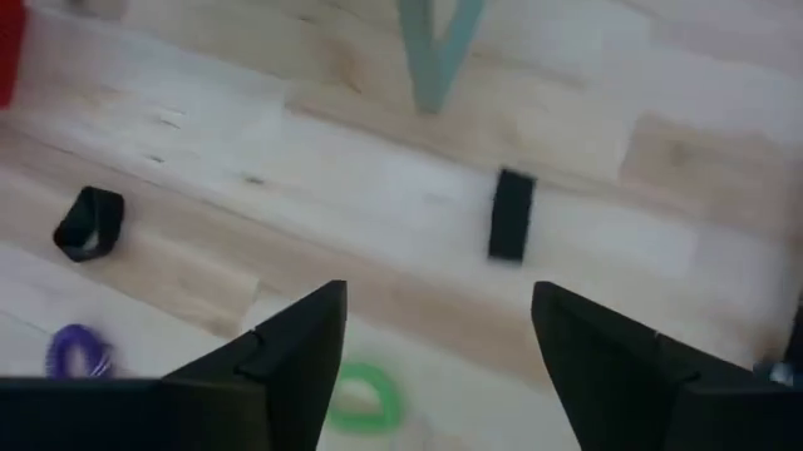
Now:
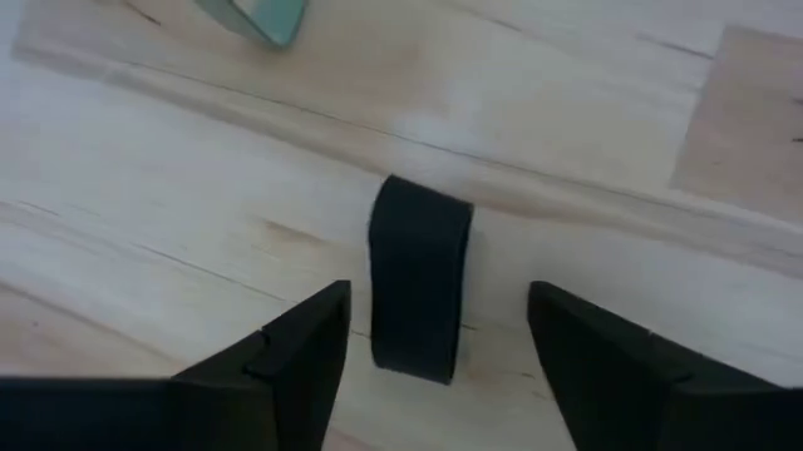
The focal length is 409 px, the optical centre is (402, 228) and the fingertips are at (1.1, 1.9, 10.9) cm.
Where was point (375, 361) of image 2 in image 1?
[489, 254]
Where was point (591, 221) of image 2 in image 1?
[585, 192]
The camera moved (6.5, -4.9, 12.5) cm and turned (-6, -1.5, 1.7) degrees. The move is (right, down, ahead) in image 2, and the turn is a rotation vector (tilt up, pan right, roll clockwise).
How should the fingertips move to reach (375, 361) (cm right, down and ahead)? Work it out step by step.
In image 1: (489, 254)
Lens distortion: small
Corrected for the turn = (489, 254) rotated by (6, 1.5, -1.7) degrees = (500, 208)
Shift in y = 208 - 361 = -153 px
Pixels from centre = 208 - 228 = -20 px
Depth = (focal length * move down - pixels from centre * move ahead) / shift = (409 * (-4.9) - (-20) * 12.5) / (-153) = (-2004.1 - (-250)) / (-153) = -1754.1 / (-153) = 11.5 cm
Right of the camera = (x - centre x) * depth / focal length = (375 - 402) * 11.5 / 409 = -0.8 cm
Down from the camera = (y - centre y) * depth / focal length = (361 - 228) * 11.5 / 409 = 3.7 cm
From the fingertips = (right, down, depth) - fingertips = (-0.8, 3.7, 11.5) - (1.1, 1.9, 10.9) = (-1.9, 1.8, 0.6) cm
Would the fingertips close on that exact spot? no
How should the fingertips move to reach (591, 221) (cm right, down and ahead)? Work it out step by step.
In image 1: (585, 192)
Lens distortion: small
Corrected for the turn = (585, 192) rotated by (6, 1.5, -1.7) degrees = (599, 142)
Shift in y = 142 - 221 = -79 px
Pixels from centre = 142 - 228 = -86 px
Depth = (focal length * move down - pixels from centre * move ahead) / shift = (409 * (-4.9) - (-86) * 12.5) / (-79) = (-2004.1 - (-1075)) / (-79) = -929.1 / (-79) = 11.8 cm
Right of the camera = (x - centre x) * depth / focal length = (591 - 402) * 11.8 / 409 = 5.5 cm
Down from the camera = (y - centre y) * depth / focal length = (221 - 228) * 11.8 / 409 = -0.2 cm
From the fingertips = (right, down, depth) - fingertips = (5.5, -0.2, 11.8) - (1.1, 1.9, 10.9) = (4.4, -2.1, 0.9) cm
Would the fingertips close on that exact spot? maybe
